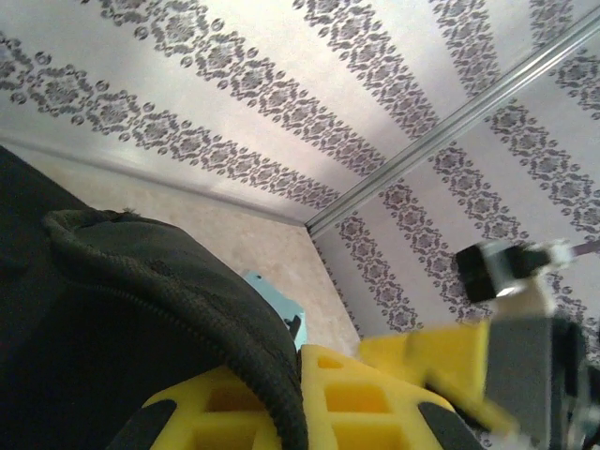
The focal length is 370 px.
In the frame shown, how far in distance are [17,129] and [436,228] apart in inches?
28.87

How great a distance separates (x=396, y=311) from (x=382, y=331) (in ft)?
0.179

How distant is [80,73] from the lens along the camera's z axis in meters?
0.384

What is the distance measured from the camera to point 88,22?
0.348 metres

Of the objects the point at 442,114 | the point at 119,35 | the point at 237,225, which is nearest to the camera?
the point at 119,35

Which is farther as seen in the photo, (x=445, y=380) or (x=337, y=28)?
(x=337, y=28)

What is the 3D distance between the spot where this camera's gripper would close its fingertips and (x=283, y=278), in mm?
575

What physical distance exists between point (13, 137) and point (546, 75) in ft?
2.879

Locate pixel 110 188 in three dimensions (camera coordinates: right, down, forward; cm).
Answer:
(-23.3, -5.0, 46.5)

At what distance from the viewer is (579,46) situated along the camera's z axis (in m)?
0.681

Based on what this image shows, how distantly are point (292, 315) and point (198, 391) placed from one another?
0.503m

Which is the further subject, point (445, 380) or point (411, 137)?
point (411, 137)

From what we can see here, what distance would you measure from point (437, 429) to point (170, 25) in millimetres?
434

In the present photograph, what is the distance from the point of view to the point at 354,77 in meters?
0.564

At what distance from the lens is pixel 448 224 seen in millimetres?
778

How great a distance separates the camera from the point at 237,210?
68.0 centimetres

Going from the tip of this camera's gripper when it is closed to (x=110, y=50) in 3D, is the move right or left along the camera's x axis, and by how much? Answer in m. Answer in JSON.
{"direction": "left", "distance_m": 0.191}

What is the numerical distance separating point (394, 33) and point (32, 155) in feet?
1.609

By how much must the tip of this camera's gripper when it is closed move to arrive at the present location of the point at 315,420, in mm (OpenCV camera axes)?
(3, -4, -36)

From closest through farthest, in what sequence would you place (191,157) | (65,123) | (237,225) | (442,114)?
(65,123) < (191,157) < (237,225) < (442,114)

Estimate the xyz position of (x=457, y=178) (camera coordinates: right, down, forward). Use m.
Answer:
(0.348, -0.105, 0.777)

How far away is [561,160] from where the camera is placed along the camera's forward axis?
0.678 m

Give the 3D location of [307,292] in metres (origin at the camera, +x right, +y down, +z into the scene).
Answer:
(0.027, 0.123, 0.704)

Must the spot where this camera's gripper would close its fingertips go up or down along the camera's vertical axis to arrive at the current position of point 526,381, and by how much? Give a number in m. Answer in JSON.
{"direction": "down", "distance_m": 0.035}

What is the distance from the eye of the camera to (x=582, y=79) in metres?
0.673

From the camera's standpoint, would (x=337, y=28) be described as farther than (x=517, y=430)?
Yes

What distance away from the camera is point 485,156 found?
2.467ft
